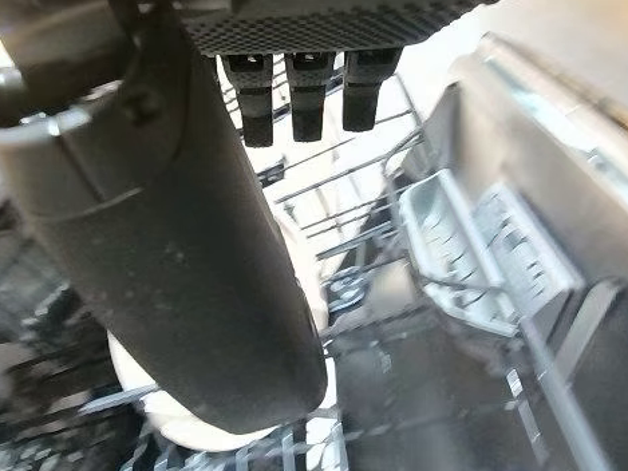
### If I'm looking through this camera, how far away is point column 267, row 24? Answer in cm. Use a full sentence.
Along the camera's viewing axis, point column 267, row 24 is 6.2 cm out.

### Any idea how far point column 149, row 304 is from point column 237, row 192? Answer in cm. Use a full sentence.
The real-world distance between point column 149, row 304 and point column 237, row 192 is approximately 2.2 cm.

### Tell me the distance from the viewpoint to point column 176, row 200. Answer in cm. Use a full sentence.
The camera depth at point column 176, row 200 is 5.2 cm.

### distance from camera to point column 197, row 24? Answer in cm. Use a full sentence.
The range from the camera to point column 197, row 24 is 6.1 cm.

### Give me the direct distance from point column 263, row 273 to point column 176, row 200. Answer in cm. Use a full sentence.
The distance from point column 263, row 273 to point column 176, row 200 is 2.3 cm.

